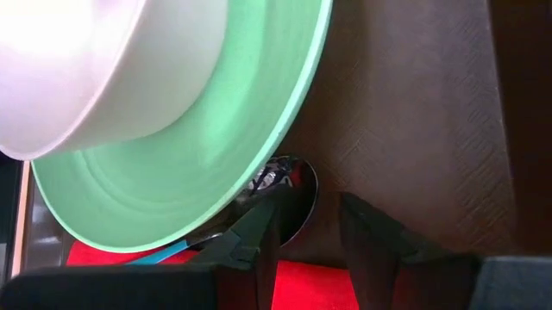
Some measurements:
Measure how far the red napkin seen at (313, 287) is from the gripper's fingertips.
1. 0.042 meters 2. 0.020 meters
1

